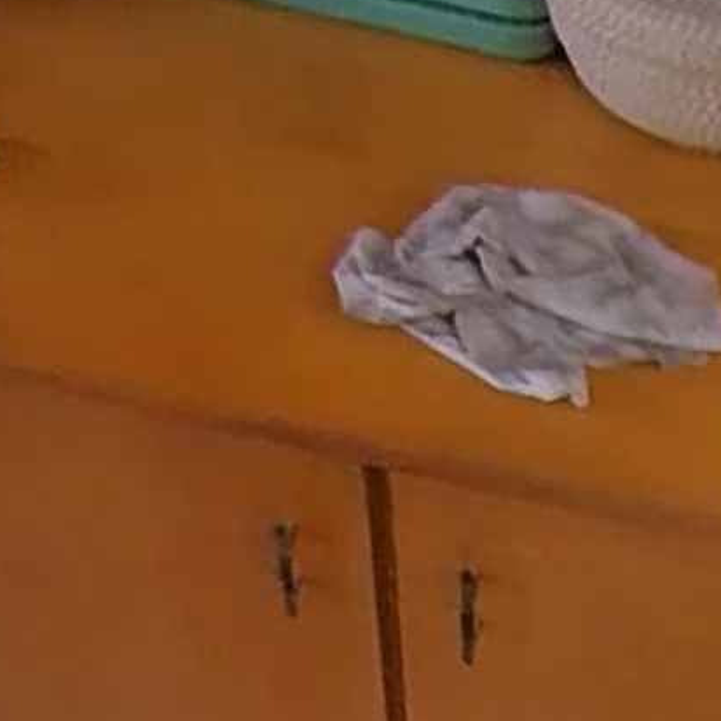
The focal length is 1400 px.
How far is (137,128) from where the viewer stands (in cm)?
88.5

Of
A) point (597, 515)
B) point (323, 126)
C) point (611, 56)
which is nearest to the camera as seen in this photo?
point (597, 515)

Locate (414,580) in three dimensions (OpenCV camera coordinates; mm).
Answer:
(32, 130, 833)

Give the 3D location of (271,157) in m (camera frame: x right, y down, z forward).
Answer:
(-0.053, -0.123, 0.860)

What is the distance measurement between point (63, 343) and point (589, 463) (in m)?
0.31

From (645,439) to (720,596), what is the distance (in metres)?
0.10

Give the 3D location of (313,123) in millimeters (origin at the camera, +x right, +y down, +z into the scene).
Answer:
(-29, -147, 874)

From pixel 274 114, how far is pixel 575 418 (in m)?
0.30

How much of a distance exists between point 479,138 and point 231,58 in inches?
7.12

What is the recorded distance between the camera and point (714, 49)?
0.73 m

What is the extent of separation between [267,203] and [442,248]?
134mm

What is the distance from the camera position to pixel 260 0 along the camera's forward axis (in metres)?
0.96

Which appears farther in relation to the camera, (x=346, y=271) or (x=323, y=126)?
(x=323, y=126)

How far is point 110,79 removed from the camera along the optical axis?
928 millimetres

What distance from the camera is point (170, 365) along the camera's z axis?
78.5cm

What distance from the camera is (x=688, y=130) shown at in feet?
2.63

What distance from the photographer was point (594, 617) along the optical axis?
2.616ft

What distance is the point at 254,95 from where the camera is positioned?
0.90 meters

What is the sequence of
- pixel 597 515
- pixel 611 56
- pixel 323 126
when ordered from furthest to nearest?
pixel 323 126 > pixel 611 56 > pixel 597 515

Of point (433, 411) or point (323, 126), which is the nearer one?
point (433, 411)

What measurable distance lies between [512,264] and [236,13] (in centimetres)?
32.9

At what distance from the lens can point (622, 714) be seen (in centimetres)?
88.3
